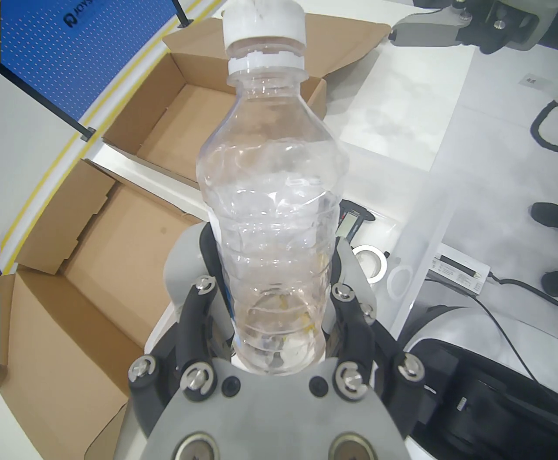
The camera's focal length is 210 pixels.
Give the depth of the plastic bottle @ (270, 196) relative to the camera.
It's 8.0 cm away.
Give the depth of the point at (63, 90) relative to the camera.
It's 148.5 cm away.
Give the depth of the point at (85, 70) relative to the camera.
It's 154.1 cm away.
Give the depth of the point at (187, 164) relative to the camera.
It's 37.3 cm away.
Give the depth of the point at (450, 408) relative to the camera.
It's 55.6 cm away.
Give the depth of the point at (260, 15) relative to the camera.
It's 6.9 cm away.
